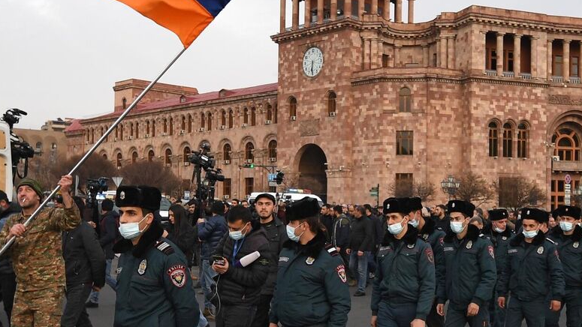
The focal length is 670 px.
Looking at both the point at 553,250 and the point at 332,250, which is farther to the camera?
the point at 553,250

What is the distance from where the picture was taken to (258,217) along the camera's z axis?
769 centimetres

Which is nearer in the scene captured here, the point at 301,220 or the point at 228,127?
the point at 301,220

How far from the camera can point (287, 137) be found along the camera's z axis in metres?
54.1

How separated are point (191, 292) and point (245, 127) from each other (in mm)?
61095

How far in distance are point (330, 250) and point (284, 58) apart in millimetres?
50568

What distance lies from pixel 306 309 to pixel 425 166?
42.1m

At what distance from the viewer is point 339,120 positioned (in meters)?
50.0

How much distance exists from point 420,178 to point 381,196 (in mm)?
3055

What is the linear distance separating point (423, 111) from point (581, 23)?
14.3m

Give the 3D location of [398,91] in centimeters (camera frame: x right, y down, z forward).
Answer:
(781, -507, 4739)

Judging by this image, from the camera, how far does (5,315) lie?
13.1 meters

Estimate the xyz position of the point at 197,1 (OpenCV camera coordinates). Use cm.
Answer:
(-92, -169, 742)

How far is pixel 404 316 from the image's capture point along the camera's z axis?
6.22m

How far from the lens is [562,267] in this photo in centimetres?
795

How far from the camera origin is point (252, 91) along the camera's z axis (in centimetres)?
6590

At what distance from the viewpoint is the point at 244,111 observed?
65876 millimetres

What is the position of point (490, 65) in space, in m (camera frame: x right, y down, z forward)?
(14.93, -7.31, 48.69)

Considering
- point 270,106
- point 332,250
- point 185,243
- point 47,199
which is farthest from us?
point 270,106

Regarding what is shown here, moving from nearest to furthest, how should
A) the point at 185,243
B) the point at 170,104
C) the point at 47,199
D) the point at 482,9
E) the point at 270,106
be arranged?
the point at 47,199
the point at 185,243
the point at 482,9
the point at 270,106
the point at 170,104

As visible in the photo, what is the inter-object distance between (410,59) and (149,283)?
162 ft

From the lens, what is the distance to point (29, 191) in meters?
7.48

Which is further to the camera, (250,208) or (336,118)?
(336,118)
